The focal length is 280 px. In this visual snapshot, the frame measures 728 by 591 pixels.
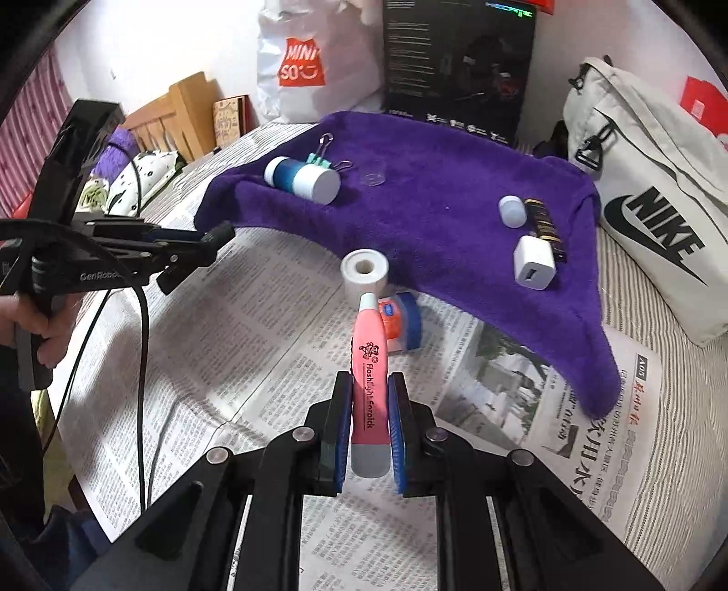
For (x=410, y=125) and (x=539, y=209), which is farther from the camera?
(x=410, y=125)

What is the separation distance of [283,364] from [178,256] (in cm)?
10.7

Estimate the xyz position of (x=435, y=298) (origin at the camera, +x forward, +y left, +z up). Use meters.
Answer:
(0.191, -0.045, 0.007)

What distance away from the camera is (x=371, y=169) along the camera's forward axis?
27.9 centimetres

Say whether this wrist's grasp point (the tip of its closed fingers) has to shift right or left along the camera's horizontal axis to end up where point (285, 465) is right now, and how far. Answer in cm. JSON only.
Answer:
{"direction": "left", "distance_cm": 2.4}

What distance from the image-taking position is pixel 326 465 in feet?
0.225

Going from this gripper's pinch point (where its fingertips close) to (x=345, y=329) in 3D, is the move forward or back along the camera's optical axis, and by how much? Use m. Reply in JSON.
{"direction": "forward", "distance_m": 0.054}

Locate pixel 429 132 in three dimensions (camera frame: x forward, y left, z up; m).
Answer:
(0.284, -0.071, 0.214)

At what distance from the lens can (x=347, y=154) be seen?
0.993 feet

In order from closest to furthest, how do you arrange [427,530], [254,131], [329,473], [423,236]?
[329,473] < [427,530] < [423,236] < [254,131]

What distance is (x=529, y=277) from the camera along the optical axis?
18.0cm

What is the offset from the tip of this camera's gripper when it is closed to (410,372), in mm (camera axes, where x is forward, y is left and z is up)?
(36, -23, -1)

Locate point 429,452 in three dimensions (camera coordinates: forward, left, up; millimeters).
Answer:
(74, -18, -43)

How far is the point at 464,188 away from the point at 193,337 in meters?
0.281

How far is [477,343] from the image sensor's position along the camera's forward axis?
0.172 m

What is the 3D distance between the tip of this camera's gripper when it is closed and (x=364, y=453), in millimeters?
34

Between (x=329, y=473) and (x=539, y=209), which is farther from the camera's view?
(x=539, y=209)

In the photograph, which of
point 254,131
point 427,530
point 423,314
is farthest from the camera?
point 254,131

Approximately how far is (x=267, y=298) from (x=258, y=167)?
156mm

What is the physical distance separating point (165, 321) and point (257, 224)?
123 millimetres

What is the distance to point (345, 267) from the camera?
17.1 cm

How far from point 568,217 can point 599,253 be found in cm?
5.0

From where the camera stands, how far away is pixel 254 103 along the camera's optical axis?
587mm

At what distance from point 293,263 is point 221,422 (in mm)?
132

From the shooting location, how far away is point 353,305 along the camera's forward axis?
18.8 centimetres

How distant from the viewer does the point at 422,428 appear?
0.084 meters

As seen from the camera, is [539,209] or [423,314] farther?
[539,209]
